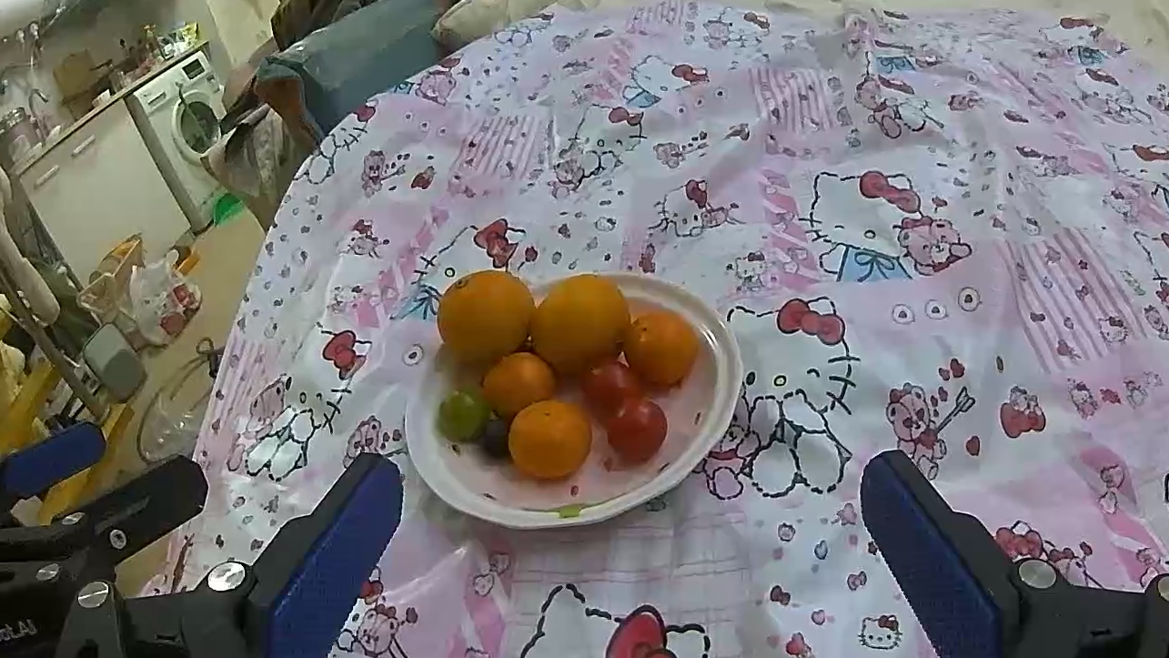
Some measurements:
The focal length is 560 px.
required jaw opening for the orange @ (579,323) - 6 cm
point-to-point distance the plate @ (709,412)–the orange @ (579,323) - 9 cm
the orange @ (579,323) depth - 32 cm
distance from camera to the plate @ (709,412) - 29 cm
